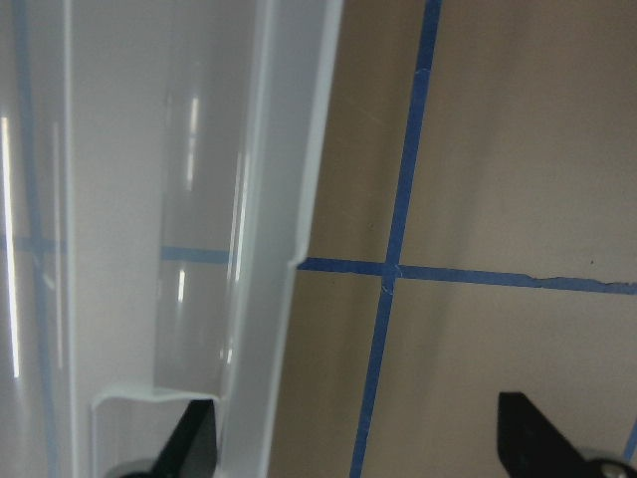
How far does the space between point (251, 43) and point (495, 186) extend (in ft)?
0.616

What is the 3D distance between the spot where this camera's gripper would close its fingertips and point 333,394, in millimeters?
217

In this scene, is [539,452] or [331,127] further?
[331,127]

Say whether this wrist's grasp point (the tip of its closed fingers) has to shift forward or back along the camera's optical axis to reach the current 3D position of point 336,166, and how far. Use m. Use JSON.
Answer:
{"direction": "forward", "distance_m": 0.149}

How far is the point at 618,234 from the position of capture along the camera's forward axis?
1.108 ft

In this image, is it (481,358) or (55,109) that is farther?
(481,358)

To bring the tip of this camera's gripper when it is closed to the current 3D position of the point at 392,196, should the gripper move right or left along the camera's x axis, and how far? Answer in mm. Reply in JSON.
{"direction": "right", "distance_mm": 36}

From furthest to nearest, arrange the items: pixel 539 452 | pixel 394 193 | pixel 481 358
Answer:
pixel 481 358 → pixel 394 193 → pixel 539 452

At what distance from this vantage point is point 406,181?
1.034ft

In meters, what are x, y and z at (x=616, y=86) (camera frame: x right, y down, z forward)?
(0.194, -0.099, 0.304)

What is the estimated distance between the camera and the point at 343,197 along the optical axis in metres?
0.316

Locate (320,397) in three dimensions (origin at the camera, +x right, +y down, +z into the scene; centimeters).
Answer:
(-0.3, 12.9, 36.6)

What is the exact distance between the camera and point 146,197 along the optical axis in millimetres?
307

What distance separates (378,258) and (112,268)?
18.7cm

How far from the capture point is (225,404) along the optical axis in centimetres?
36.2

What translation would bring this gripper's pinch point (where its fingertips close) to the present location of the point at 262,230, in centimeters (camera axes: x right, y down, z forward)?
(-5.4, -6.4, 16.0)

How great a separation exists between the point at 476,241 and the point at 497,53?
4.99 inches

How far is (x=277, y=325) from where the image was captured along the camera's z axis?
1.126 ft

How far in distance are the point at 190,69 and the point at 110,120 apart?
6.1cm

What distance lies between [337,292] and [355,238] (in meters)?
0.043

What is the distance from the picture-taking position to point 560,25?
0.290 meters

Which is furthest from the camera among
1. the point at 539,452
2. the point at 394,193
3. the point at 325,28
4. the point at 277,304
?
the point at 277,304

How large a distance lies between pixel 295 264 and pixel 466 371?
0.165 metres

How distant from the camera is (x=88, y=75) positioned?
0.281 meters

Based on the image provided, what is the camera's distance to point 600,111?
0.308 m

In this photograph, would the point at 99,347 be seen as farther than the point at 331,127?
Yes

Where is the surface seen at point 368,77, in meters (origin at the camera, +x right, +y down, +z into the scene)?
(0.028, -0.101, 0.292)
